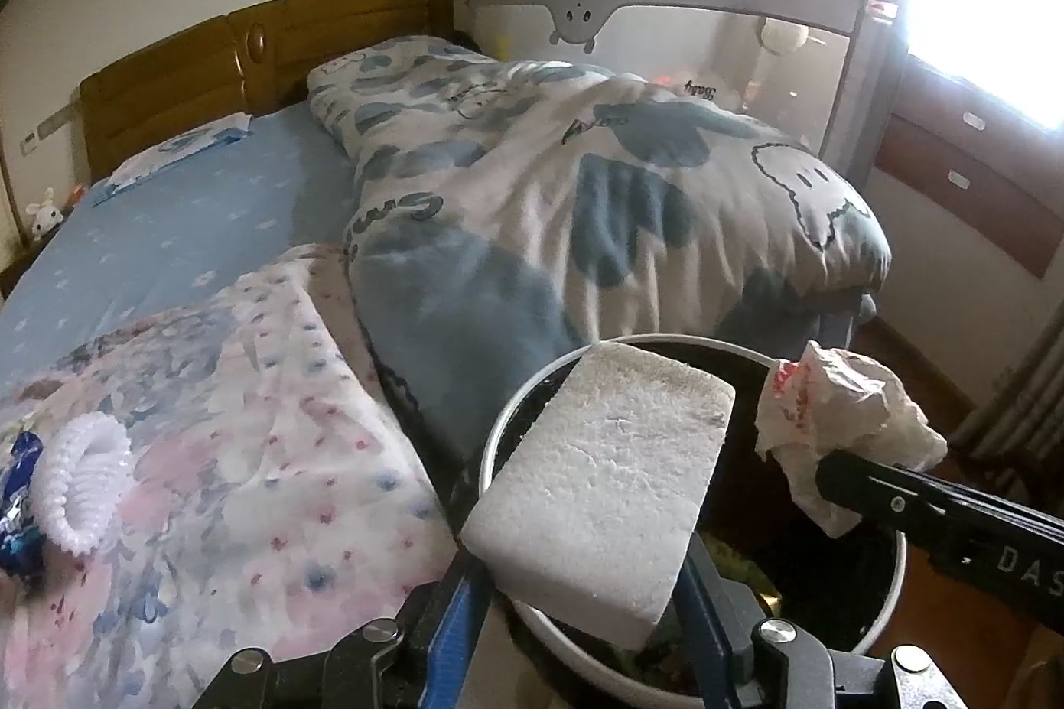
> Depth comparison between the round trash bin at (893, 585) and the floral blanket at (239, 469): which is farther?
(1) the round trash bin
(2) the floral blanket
2
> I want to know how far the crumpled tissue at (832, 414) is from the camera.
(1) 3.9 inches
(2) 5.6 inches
2
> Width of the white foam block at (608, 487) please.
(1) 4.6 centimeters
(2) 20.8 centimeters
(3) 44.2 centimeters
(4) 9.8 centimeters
1
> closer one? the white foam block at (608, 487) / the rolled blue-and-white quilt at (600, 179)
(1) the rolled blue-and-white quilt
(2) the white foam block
2
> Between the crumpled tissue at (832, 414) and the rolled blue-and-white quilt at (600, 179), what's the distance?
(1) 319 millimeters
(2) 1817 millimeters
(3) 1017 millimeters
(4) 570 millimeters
1
